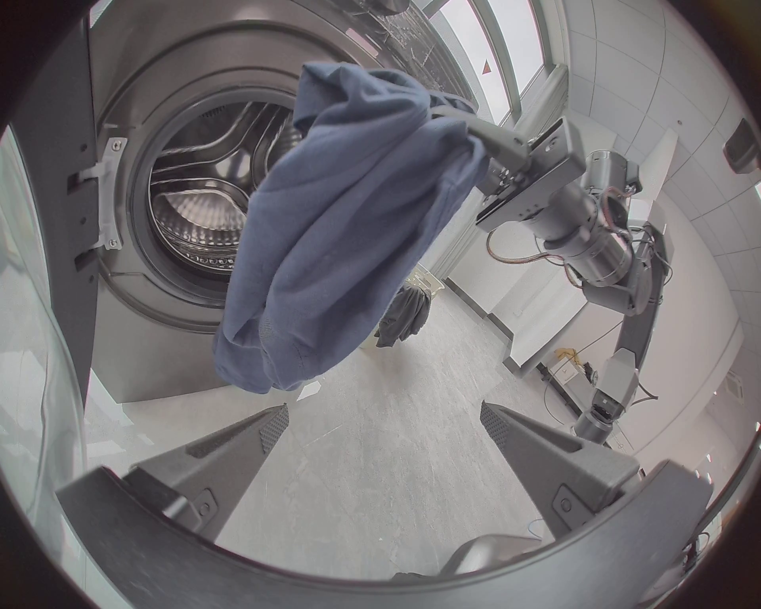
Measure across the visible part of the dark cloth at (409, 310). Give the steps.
True size: about 24.9 cm
Edge pixels: (388, 346), (422, 289)
Apparent size = sqrt((422 - 388)^2 + (346 - 289)^2) = 66 px
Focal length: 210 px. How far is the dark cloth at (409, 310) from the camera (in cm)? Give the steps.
Depth = focal length * true size / apparent size = 210 * 24.9 / 66 = 79.2 cm
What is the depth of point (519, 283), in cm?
207.5
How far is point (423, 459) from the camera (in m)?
0.576
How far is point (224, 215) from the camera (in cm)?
42.2
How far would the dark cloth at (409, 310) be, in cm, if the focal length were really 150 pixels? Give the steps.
Depth = focal length * true size / apparent size = 150 * 24.9 / 66 = 56.6 cm
